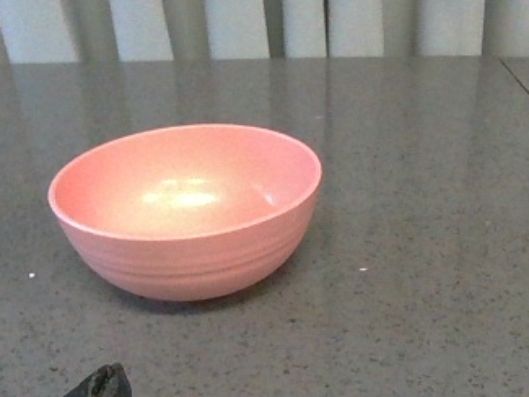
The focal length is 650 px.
- How far should I advance the hand so its fingertips are level with the bowl seen at (189, 212) in m?
= 0.278
- Could you work out how far sideways the hand needs to shift to line up with the bowl seen at (189, 212) in m?
= left 0.090
